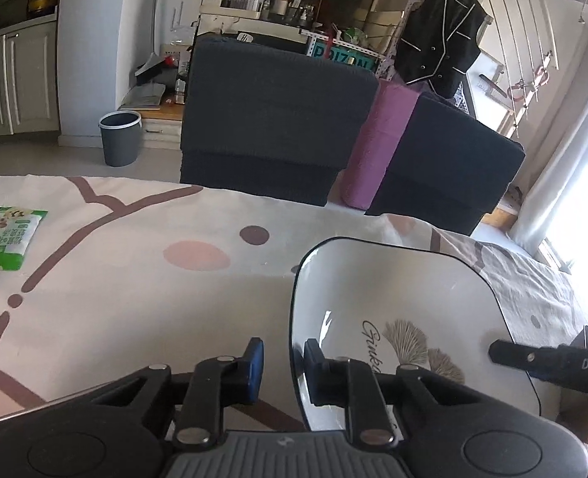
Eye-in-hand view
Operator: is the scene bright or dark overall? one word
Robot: Bright
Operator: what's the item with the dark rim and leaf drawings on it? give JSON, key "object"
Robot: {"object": "plate"}
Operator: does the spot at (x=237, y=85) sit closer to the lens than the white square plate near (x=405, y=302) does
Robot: No.
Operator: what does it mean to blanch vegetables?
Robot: boil briefly, then chill in ice water
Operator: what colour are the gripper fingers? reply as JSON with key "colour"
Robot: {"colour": "black"}
